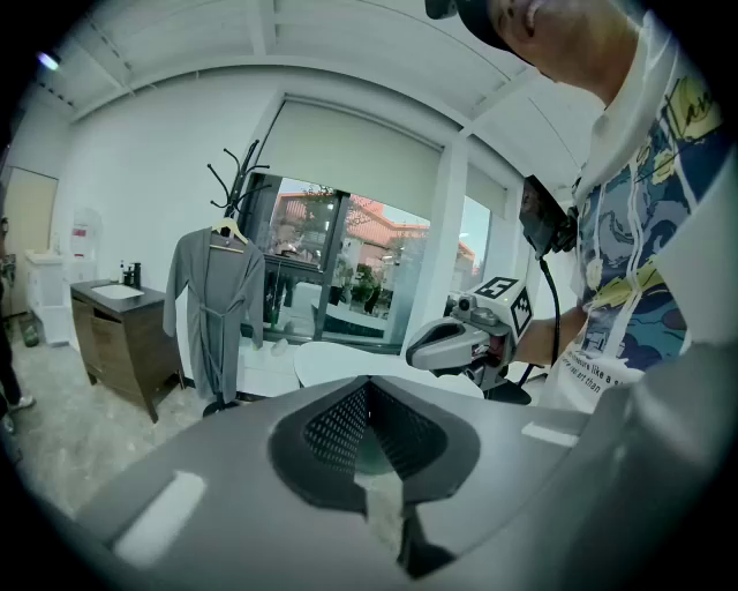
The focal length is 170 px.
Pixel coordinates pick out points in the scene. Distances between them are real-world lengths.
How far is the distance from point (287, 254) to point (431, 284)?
3.897ft

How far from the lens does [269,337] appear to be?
1.277 m

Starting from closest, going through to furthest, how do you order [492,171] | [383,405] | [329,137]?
[383,405]
[329,137]
[492,171]

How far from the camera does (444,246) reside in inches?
52.43

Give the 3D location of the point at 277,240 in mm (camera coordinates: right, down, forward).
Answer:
(-747, -431, 1285)

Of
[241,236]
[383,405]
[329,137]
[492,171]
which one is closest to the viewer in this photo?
[383,405]

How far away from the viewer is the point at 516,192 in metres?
1.535

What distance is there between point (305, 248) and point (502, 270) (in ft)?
6.901

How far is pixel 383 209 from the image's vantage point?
4.735ft

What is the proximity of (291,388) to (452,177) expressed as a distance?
6.963ft

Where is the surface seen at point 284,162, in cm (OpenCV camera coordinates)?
(-64.3, -99.5, 105.3)

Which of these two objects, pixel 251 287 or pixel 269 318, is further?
pixel 269 318

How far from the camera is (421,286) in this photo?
1.447m

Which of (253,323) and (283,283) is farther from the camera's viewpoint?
(283,283)

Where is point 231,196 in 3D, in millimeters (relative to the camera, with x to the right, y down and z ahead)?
(-732, -515, 708)

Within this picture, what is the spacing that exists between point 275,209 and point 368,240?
830mm

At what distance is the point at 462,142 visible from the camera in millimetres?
1246

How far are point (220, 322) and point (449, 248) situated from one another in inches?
64.36

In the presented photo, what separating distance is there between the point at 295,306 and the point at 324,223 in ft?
2.388

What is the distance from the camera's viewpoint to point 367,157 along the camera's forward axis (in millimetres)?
1199

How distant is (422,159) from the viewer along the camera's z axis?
1.324m

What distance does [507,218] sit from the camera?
165.4 cm
